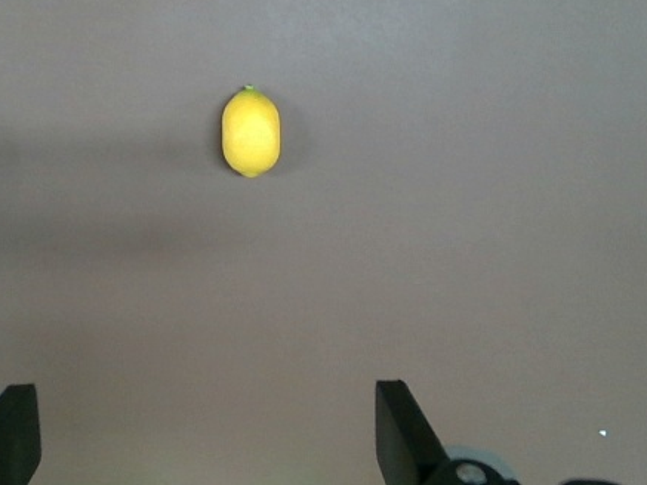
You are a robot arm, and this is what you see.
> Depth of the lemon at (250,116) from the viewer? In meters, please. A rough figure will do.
0.55 meters
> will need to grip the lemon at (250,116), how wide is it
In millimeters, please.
55 millimeters
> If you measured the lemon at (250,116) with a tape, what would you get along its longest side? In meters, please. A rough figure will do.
0.09 meters
